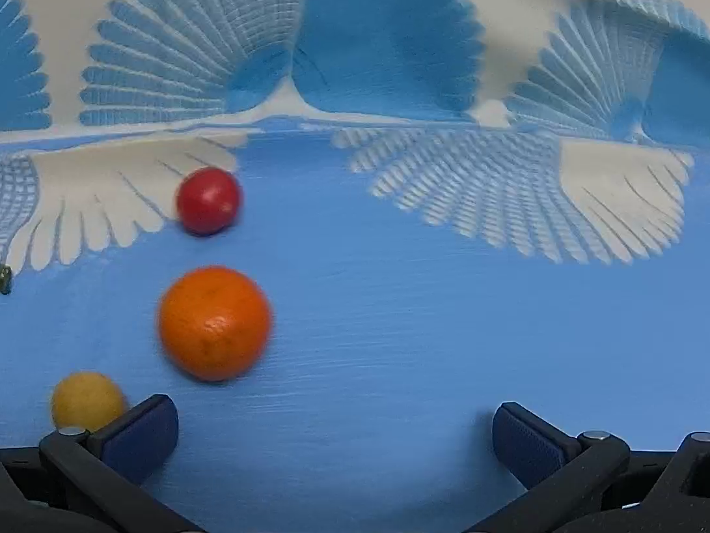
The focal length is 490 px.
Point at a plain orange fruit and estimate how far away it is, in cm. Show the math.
Position in the image: (215, 318)
Opposite edges: (175, 282), (254, 362)
Size in the image = sqrt((254 - 175)^2 + (362 - 282)^2) = 112 px
Physical size: about 3.6 cm
Depth = focal length * physical size / size in the image = 490 * 3.6 / 112 = 15.8 cm
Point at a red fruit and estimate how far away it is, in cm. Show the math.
Position in the image: (208, 203)
Opposite edges: (178, 213), (239, 188)
Size in the image = sqrt((239 - 178)^2 + (213 - 188)^2) = 66 px
Physical size: about 3.0 cm
Depth = focal length * physical size / size in the image = 490 * 3.0 / 66 = 22.3 cm
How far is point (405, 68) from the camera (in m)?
0.294
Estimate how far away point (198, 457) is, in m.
0.135
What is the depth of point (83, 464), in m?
0.075
